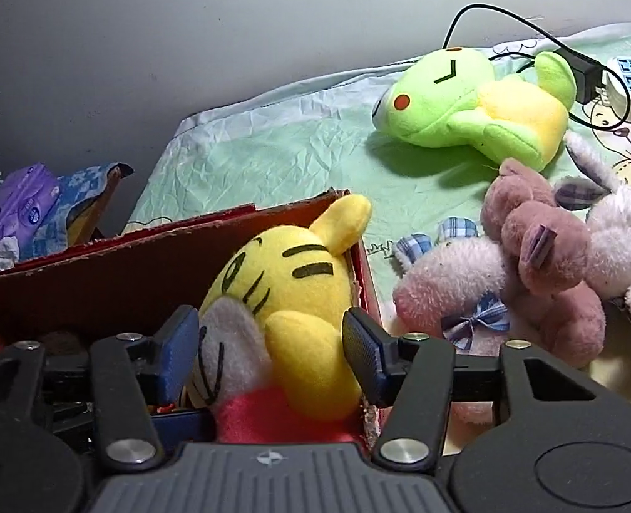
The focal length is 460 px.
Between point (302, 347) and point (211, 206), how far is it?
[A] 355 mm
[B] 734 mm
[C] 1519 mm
[A]
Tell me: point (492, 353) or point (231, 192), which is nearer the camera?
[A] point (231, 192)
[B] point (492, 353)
[B]
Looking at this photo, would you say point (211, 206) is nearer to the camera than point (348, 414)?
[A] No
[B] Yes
[A]
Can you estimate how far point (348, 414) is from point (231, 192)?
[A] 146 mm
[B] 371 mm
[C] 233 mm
[B]
